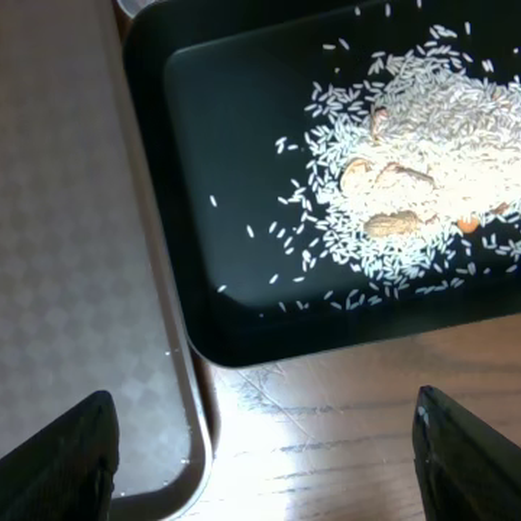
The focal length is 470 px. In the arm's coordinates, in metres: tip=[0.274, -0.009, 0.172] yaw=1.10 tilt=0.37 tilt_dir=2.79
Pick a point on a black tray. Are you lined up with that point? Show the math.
Black tray: at (226, 60)
Going straight down, the gripper lands at: (272, 299)
Gap right in the image ≈ -0.027 m
Gap up in the image ≈ 0.137 m
Image right, in the arm's axes = (cos(yaw), sin(yaw)) = (cos(1.10), sin(1.10)) = (0.454, 0.891)
Image up, in the arm's axes = (-sin(yaw), cos(yaw)) = (-0.891, 0.454)
Move = gap right × image right + gap up × image up = -0.027 × (0.454, 0.891) + 0.137 × (-0.891, 0.454) = (-0.134, 0.038) m
New position = tip + move = (0.274, -0.009) + (-0.134, 0.038) = (0.140, 0.029) m
Distance to move = √((-0.134)² + 0.038²) = 0.139 m
Lined up (within 0.02 m)? 0.139 ≥ 0.02, so no
